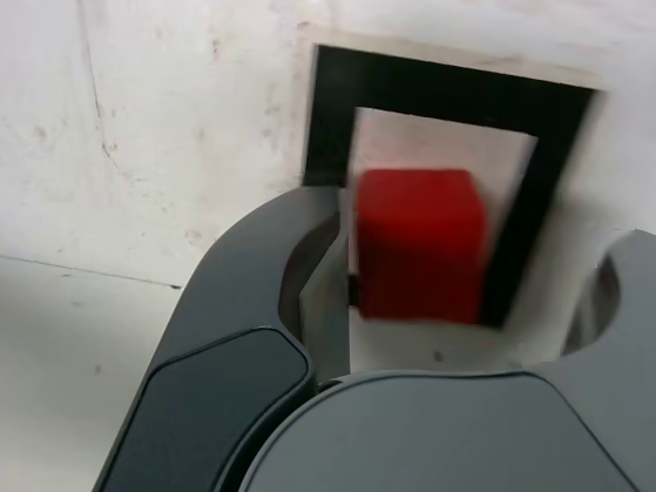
Q: Between the point at column 51, row 383 and the red cube at column 419, row 243, which is at greater depth? Reply in plain English.
A: The point at column 51, row 383 is more distant.
Q: What is the depth value of the point at column 149, row 307? Reply in plain English.
A: About 218mm from the camera.
Q: If I'm looking through this camera, how far away is the point at column 444, row 328? Reply in plain English.
A: Around 209mm.
Q: What's the depth to the point at column 211, row 238? Reply in plain English.
A: 196mm.
Q: For this photo, is the point at column 647, row 170 or the point at column 619, row 21 closer to the camera? Reply in plain English.
A: The point at column 619, row 21 is closest.
Q: What is the distance between the camera and the point at column 418, row 83? Reply in plain English.
A: 155mm or so.
